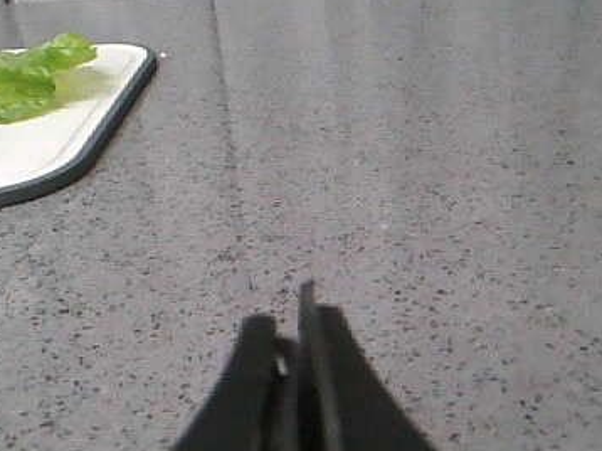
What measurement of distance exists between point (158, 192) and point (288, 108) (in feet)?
0.375

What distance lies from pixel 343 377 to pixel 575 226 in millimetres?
261

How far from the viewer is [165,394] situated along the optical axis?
26.1 cm

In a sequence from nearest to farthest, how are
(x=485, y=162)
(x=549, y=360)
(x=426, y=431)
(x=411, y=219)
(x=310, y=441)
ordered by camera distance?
(x=310, y=441)
(x=426, y=431)
(x=549, y=360)
(x=411, y=219)
(x=485, y=162)

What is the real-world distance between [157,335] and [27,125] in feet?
0.725

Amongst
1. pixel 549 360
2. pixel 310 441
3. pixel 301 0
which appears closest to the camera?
pixel 310 441

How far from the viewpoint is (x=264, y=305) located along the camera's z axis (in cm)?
29.9

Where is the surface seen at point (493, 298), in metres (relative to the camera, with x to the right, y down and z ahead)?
(0.067, 0.025, 0.294)

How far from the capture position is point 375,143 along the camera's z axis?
0.417m

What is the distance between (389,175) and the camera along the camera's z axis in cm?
38.3

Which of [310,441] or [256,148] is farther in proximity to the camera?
[256,148]

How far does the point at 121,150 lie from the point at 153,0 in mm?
341

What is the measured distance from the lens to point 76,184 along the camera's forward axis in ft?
1.313

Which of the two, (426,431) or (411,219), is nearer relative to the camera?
(426,431)

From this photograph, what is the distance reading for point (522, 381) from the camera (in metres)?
0.256

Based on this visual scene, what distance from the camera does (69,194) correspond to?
15.39 inches

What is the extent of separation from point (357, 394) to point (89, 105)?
418mm

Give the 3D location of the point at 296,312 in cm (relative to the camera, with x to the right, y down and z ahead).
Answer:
(-0.2, 3.0, 29.2)

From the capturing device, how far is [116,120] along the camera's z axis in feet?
1.520

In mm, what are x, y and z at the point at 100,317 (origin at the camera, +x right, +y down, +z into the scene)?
(-72, 33, 300)

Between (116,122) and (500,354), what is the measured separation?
0.901 ft

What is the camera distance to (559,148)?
39.6cm

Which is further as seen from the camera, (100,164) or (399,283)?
(100,164)
